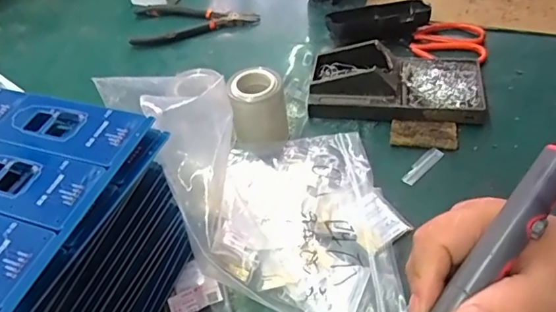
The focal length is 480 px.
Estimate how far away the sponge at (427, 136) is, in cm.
43.1
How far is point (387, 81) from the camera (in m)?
0.44
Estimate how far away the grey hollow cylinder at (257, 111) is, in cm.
42.6
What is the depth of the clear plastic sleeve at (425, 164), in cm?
41.1
